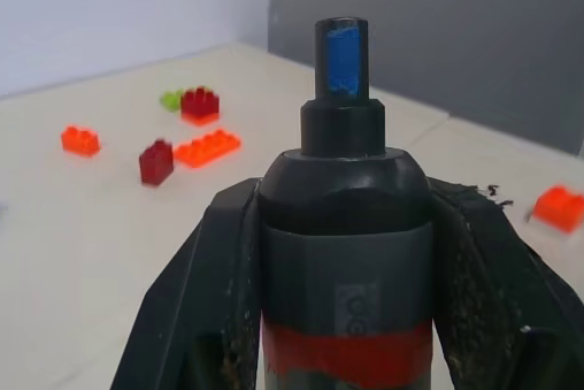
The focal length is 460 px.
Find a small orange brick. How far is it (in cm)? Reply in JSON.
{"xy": [561, 207], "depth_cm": 36.5}
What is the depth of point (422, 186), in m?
0.082
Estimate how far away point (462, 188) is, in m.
0.088
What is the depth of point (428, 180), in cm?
9.3
